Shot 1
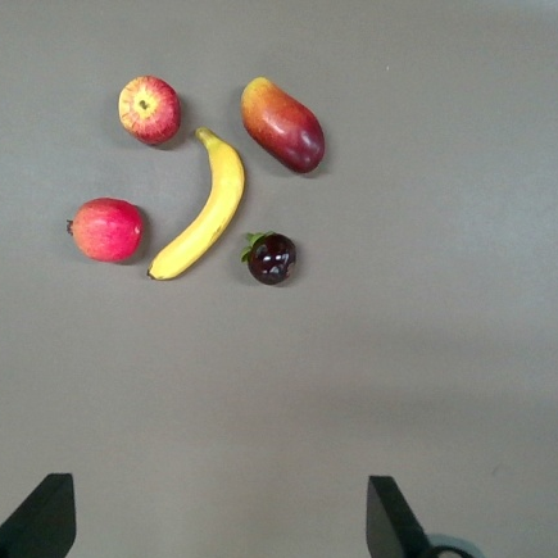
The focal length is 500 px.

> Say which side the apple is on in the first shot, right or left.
left
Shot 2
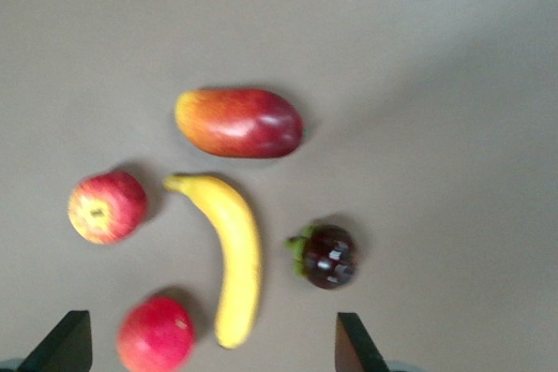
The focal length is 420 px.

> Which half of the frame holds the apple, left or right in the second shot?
left
